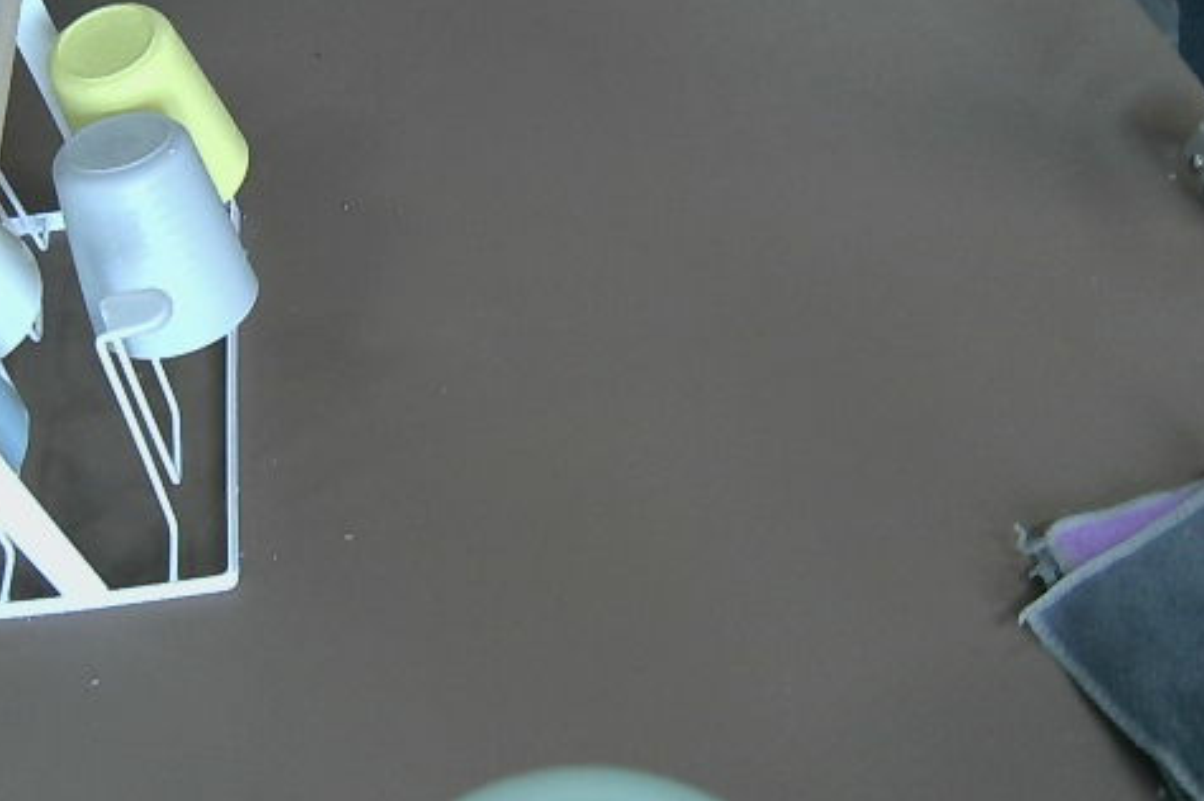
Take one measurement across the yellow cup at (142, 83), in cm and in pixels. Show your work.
Real size ~ 8.9 cm
Edges: (60, 43), (240, 130)
Apparent size = sqrt((240 - 60)**2 + (130 - 43)**2) = 200 px
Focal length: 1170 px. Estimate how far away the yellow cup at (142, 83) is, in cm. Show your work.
Depth = focal length * real size / apparent size = 1170 * 8.9 / 200 = 52.1 cm
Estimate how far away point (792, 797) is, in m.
0.470
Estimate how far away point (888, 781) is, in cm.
47.0
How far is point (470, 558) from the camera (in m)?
0.536
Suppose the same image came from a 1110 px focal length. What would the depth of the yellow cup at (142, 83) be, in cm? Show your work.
Depth = focal length * real size / apparent size = 1110 * 8.9 / 200 = 49.4 cm
